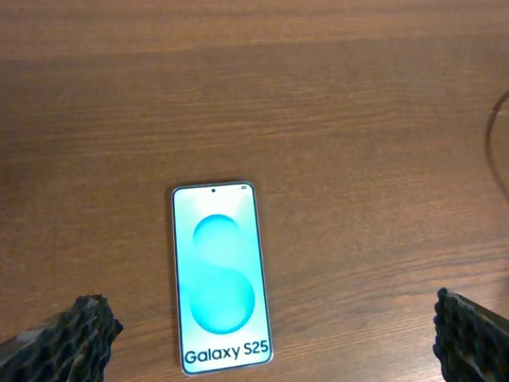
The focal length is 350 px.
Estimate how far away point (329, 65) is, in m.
0.355
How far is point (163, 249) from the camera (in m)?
0.282
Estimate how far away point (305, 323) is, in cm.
28.4
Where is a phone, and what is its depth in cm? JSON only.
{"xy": [224, 316], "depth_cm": 26.8}
